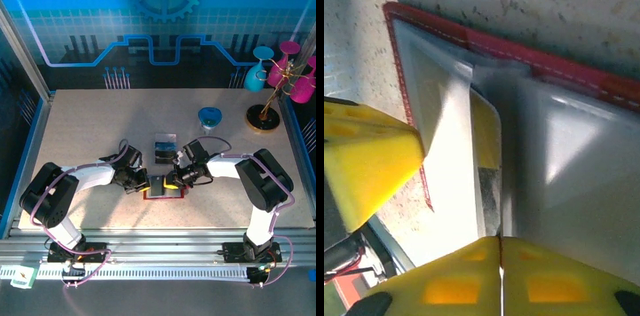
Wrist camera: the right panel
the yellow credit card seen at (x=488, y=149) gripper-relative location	0.1 inches left, then 0.9 inches up, then 0.7 inches forward
